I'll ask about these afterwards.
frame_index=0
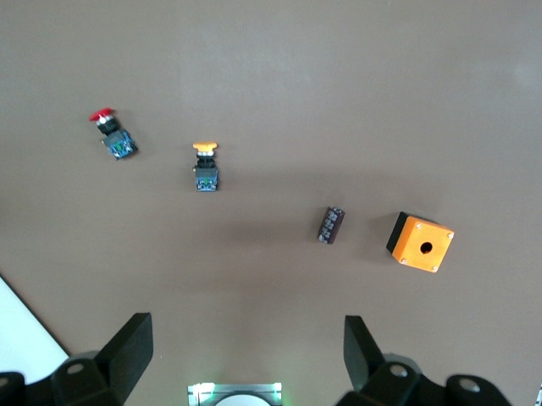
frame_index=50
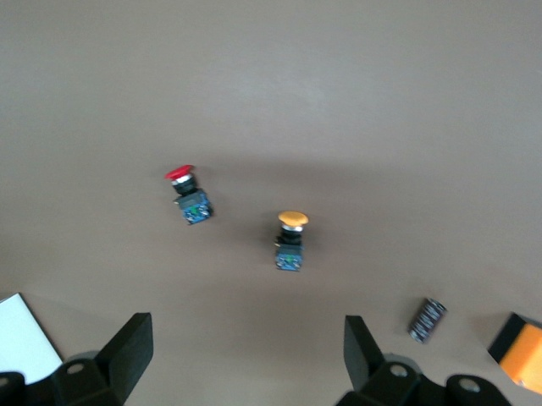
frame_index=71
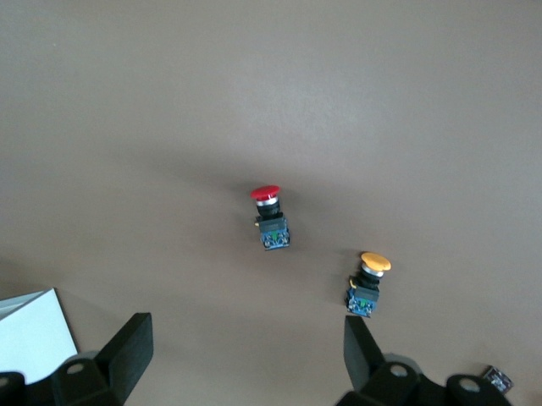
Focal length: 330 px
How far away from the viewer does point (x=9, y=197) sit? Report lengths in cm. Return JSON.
{"answer_cm": 45.5}

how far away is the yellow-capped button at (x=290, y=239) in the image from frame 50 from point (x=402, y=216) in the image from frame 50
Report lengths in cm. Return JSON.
{"answer_cm": 16.4}

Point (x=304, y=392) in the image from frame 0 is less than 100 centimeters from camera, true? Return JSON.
{"answer": true}

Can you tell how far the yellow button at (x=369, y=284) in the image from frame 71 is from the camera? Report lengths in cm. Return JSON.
{"answer_cm": 42.9}

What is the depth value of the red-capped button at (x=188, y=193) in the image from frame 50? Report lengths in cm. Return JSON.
{"answer_cm": 45.0}

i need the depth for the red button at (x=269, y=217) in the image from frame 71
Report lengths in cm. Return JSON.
{"answer_cm": 41.8}

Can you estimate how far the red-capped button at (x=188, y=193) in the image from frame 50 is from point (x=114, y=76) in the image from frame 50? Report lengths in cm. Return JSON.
{"answer_cm": 18.7}

